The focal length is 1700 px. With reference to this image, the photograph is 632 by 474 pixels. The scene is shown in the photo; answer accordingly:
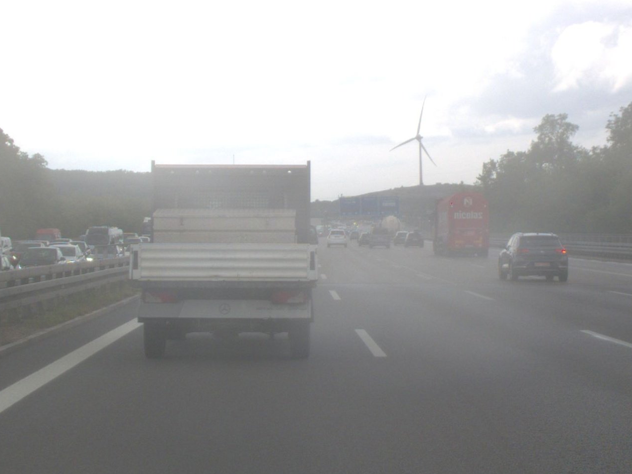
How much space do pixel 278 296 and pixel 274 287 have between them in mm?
444

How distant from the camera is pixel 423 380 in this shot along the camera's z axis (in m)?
17.3

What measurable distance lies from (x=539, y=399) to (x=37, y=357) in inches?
277

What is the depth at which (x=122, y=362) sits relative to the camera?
19.3 metres

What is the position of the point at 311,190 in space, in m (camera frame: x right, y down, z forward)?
(-0.06, -0.55, 20.07)

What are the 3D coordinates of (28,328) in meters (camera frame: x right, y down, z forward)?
(-4.11, 1.30, 24.23)

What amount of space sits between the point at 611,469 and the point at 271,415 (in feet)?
11.8

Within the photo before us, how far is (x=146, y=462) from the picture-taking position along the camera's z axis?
11.0m

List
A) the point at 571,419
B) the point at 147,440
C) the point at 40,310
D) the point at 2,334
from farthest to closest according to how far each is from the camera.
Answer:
the point at 40,310
the point at 2,334
the point at 571,419
the point at 147,440

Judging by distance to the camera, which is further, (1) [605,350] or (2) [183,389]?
(1) [605,350]

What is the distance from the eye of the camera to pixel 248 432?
41.7 feet

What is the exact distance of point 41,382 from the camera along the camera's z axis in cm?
1677

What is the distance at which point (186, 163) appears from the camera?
19977 mm

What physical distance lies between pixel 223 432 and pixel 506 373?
5.91 m

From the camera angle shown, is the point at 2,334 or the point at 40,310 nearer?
the point at 2,334

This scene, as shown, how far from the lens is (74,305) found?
91.3 feet

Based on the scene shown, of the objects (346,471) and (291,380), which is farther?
(291,380)

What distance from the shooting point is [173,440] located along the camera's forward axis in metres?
12.1

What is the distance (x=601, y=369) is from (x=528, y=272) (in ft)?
111

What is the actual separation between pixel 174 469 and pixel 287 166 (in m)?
9.63

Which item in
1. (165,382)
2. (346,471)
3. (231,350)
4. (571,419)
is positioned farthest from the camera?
(231,350)

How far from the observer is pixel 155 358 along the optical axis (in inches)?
690

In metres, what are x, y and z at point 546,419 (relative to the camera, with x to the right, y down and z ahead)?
(1.85, 1.46, 13.68)
